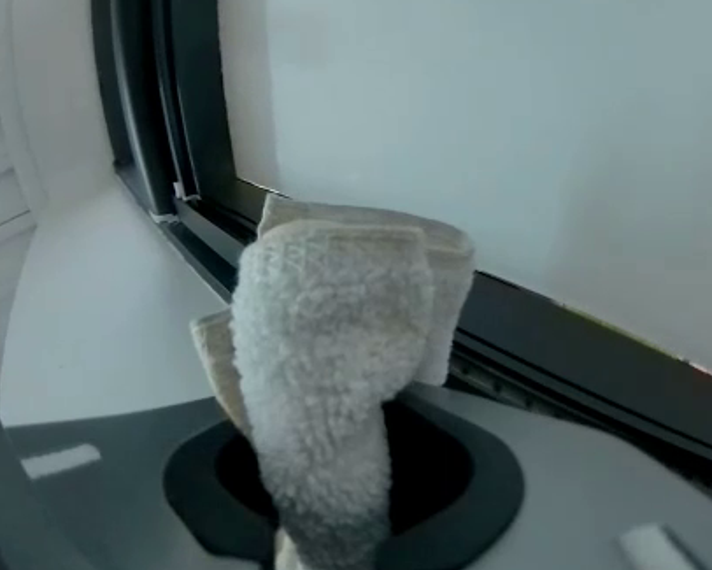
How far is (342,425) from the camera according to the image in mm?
71

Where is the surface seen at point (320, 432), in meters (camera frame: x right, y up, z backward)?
(-0.010, -0.041, -0.069)

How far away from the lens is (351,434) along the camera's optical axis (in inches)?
2.82

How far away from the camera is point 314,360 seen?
0.228 feet

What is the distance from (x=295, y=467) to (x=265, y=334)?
4.1 cm

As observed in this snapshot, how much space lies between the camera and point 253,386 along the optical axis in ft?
0.232

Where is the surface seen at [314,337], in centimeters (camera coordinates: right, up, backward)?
(-1.1, -1.4, -7.0)

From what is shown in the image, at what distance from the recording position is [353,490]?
0.234ft

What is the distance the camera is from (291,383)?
6.8 centimetres

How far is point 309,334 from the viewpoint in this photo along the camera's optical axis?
0.069 metres

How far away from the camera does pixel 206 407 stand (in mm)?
75

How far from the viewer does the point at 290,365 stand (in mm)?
68

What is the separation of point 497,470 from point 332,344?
2.00 inches

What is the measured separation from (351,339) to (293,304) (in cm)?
1.9

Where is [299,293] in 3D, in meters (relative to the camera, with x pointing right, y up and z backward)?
(-0.015, -0.002, -0.068)
